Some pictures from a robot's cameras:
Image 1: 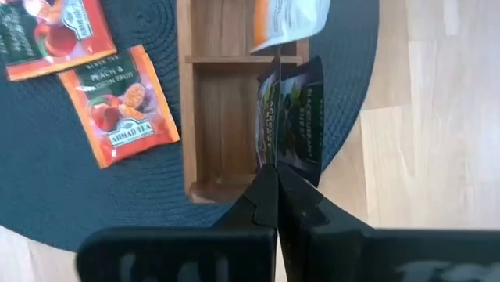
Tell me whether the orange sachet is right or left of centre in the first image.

left

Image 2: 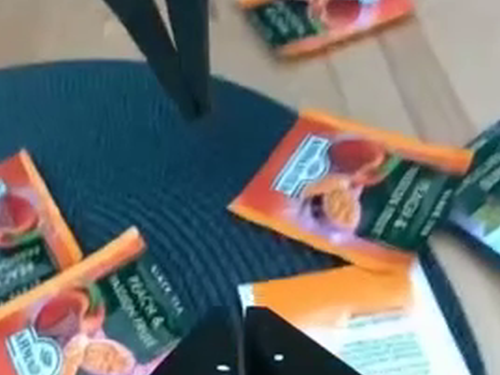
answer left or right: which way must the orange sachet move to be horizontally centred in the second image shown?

left

